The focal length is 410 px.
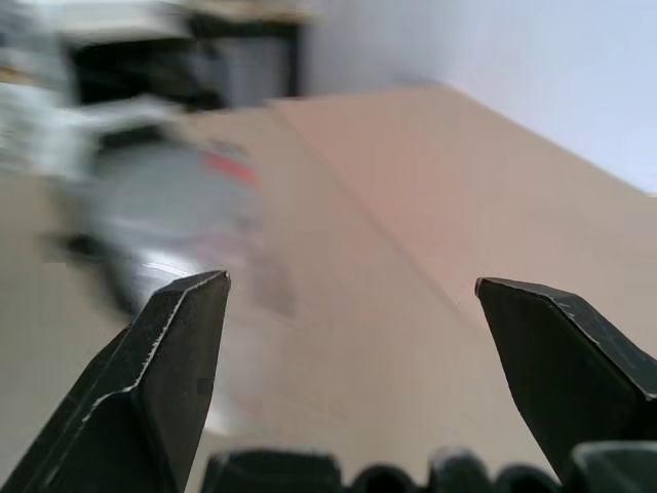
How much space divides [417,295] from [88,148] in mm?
288

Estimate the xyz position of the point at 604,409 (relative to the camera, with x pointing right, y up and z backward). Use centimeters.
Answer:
(4.4, -2.5, -6.2)

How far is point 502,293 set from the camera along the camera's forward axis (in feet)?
0.298

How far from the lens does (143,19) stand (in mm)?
142

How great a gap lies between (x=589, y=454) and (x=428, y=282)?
0.340 metres

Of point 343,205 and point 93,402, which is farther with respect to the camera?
point 343,205

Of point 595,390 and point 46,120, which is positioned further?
point 46,120

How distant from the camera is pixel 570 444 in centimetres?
6.9

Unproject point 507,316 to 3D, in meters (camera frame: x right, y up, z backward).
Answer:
(0.041, -0.016, -0.089)

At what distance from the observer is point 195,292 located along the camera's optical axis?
0.261 feet

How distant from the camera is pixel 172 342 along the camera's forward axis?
67mm

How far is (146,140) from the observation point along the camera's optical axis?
16.7 cm

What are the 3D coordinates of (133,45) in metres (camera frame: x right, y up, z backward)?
(-0.069, 0.073, -0.144)

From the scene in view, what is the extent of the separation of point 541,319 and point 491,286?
0.068ft

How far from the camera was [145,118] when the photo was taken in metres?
0.169

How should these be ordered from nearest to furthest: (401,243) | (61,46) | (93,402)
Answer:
(93,402) < (61,46) < (401,243)

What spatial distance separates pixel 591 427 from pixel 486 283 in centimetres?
4.0

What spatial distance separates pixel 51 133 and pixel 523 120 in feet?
2.410

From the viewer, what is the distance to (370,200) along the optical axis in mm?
484

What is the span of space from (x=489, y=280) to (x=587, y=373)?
35mm

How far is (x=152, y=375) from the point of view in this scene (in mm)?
61

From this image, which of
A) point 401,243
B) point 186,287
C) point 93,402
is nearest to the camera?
point 93,402

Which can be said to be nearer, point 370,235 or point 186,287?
point 186,287
